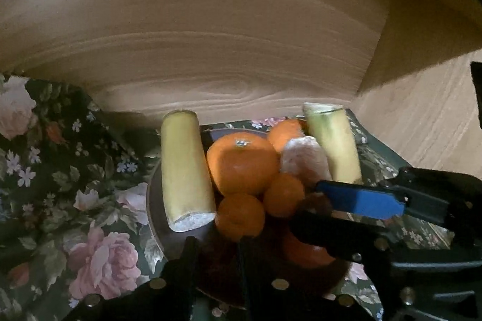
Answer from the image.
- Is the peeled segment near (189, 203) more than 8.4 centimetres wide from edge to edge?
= nope
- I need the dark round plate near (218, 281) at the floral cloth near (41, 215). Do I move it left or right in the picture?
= left
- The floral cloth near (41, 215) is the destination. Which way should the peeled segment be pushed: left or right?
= left
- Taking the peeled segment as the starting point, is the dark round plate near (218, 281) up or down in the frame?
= down
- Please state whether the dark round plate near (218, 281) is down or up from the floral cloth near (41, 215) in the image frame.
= down
